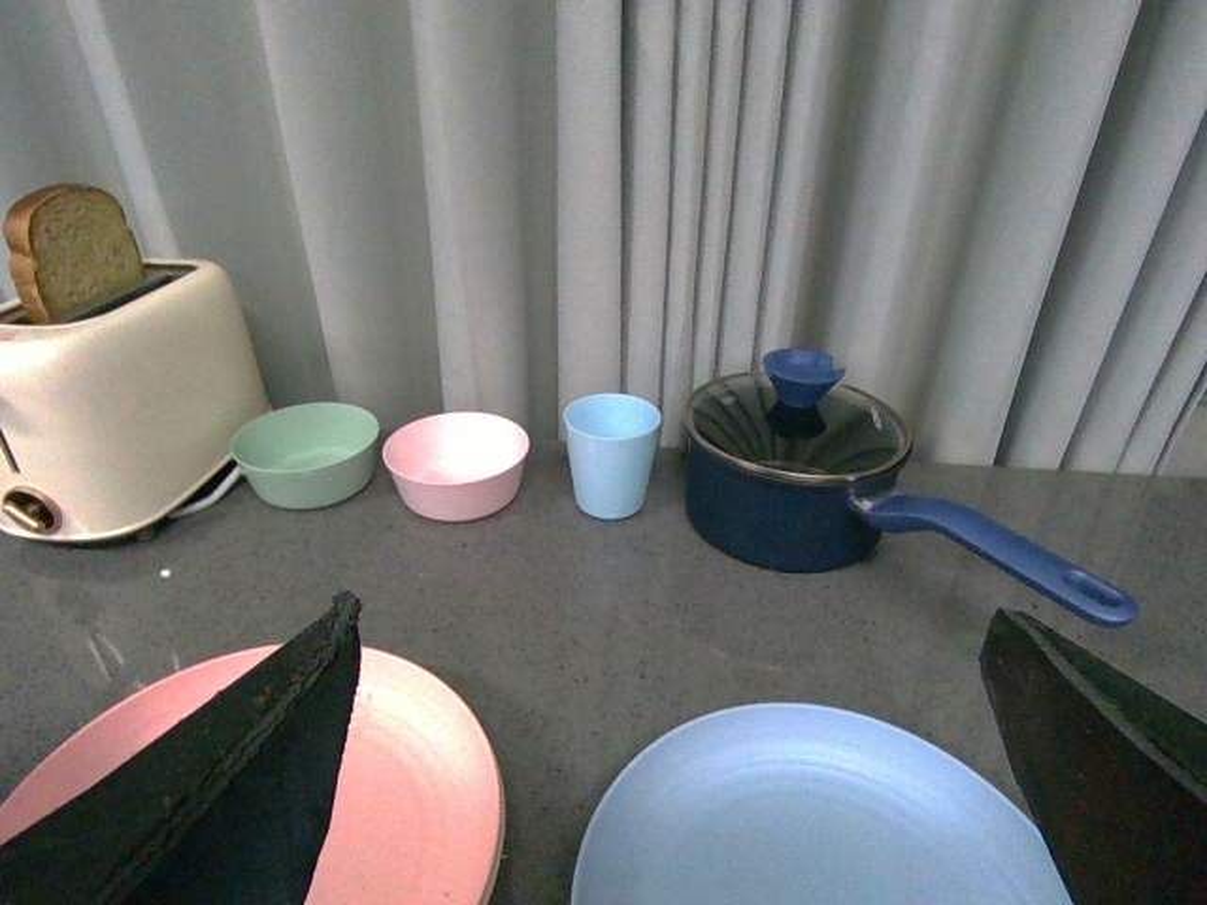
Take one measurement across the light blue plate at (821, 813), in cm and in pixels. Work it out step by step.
True size ≈ 19.4 cm
Edges: (598, 804), (1011, 804)
Size in pixels = 1011 - 598 = 413 px
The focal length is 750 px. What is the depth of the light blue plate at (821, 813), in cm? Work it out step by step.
Depth = focal length · true size / size in pixels = 750 · 19.4 / 413 = 35.2 cm
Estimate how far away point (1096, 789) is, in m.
0.08
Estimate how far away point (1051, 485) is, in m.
0.65
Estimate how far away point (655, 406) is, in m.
0.67
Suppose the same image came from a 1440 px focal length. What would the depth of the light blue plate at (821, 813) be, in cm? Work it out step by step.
Depth = focal length · true size / size in pixels = 1440 · 19.4 / 413 = 67.6 cm
